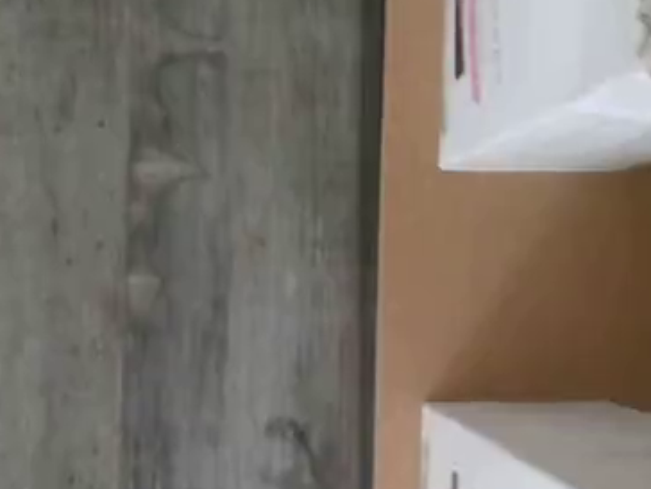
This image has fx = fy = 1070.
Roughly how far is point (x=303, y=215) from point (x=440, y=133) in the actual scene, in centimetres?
~9.0 cm
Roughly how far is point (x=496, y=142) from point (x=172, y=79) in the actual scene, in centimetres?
~17.8 cm
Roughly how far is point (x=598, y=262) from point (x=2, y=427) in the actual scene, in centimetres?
~23.3 cm
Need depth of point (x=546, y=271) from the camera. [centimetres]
It's about 37.4 cm away.
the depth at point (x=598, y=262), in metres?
I'd estimate 0.375 m.
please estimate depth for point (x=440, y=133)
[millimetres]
About 368 mm from the camera.
